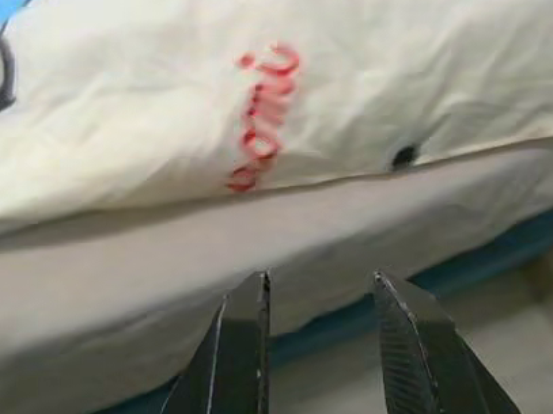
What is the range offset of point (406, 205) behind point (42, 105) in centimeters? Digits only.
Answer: 5.0
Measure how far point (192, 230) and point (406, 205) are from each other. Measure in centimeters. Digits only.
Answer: 14.3
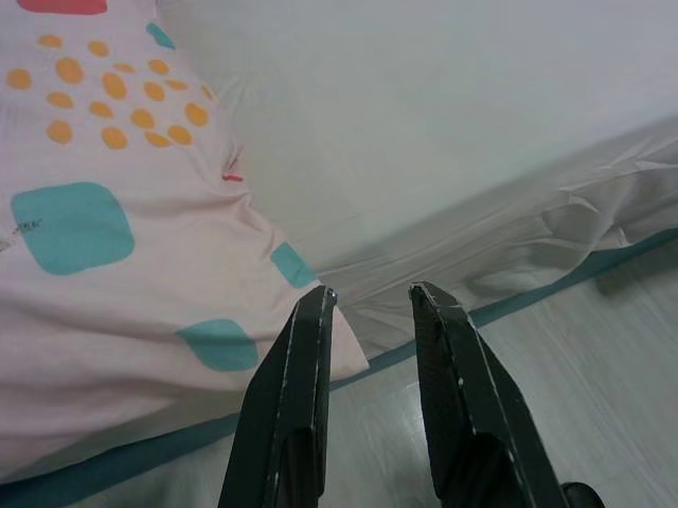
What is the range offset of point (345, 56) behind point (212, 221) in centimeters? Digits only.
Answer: 16.8
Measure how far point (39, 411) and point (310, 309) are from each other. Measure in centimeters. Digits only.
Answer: 22.1
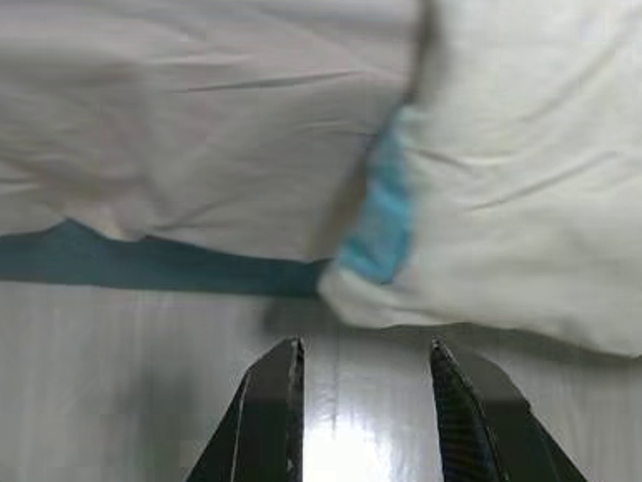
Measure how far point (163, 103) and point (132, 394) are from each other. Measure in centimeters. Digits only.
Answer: 41.5
